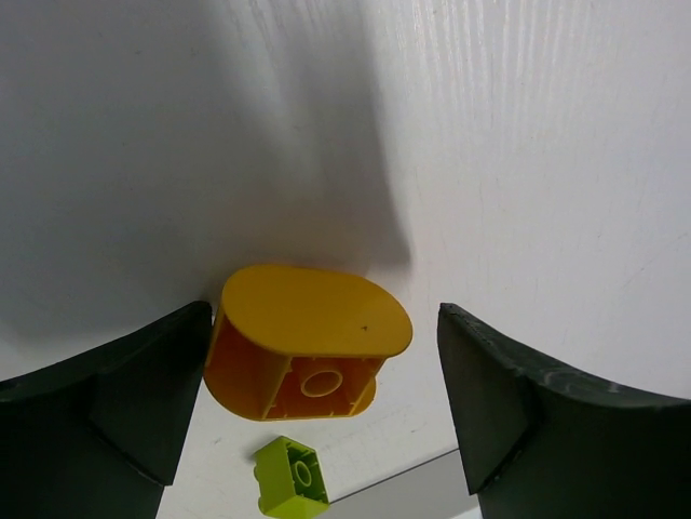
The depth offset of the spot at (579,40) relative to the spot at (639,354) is -15.8 cm.
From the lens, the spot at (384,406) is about 23.1 cm away.
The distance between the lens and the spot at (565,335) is 23.9 cm.
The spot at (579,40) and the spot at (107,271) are 16.1 cm apart.
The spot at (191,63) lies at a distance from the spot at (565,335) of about 23.3 cm.
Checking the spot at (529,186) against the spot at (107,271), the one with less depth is the spot at (107,271).
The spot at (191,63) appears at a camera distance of 10.2 cm.
